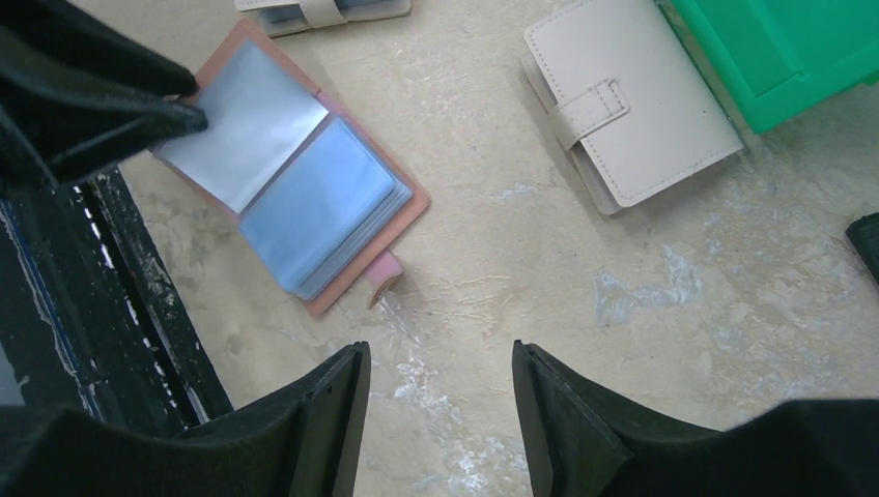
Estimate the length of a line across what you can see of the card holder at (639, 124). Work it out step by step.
Actual size ≈ 7.5 cm
Edges: (555, 136), (687, 56)
Apparent size = √((687 − 555)² + (136 − 56)²) = 154 px
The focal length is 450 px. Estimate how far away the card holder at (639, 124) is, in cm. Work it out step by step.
Distance = focal length × actual size / apparent size = 450 × 7.5 / 154 = 21.9 cm
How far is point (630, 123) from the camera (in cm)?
21.9
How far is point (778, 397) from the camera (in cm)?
23.1
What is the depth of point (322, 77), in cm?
29.0
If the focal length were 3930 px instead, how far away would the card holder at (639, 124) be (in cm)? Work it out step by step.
Distance = focal length × actual size / apparent size = 3930 × 7.5 / 154 = 191.4 cm
